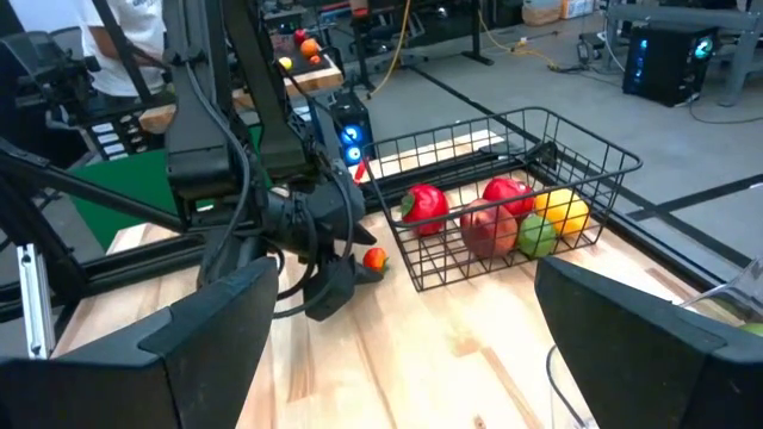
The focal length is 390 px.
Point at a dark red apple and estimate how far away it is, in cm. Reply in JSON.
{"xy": [489, 224], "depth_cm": 46.0}
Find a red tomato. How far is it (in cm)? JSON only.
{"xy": [425, 201], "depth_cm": 52.7}
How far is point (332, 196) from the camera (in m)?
0.416
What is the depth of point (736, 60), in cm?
239.7
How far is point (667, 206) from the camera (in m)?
1.780
